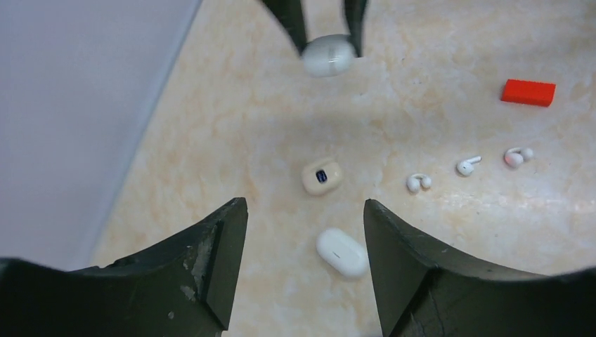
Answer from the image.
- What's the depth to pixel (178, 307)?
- 73 millimeters
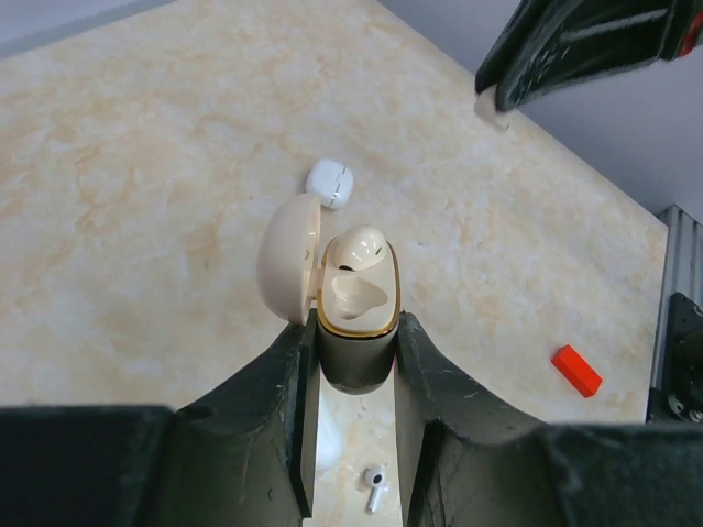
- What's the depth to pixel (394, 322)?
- 124 millimeters
